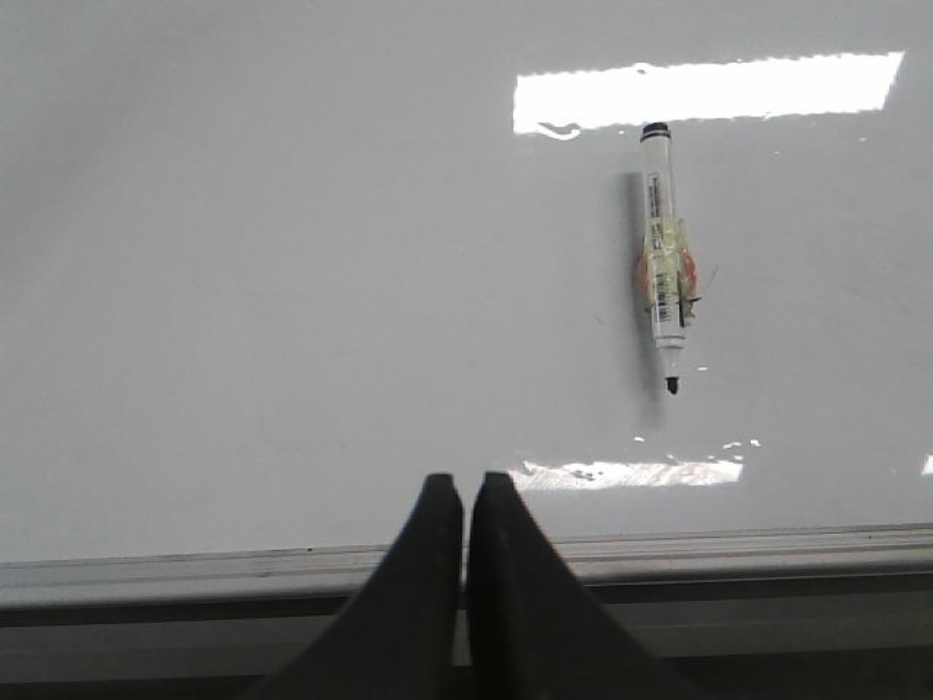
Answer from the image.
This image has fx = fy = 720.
Measured against the claw, the marker @ x=665, y=266 lies right.
In the pointing direction, the distance still to close between the jaws and the marker @ x=665, y=266 is 0.233 meters.
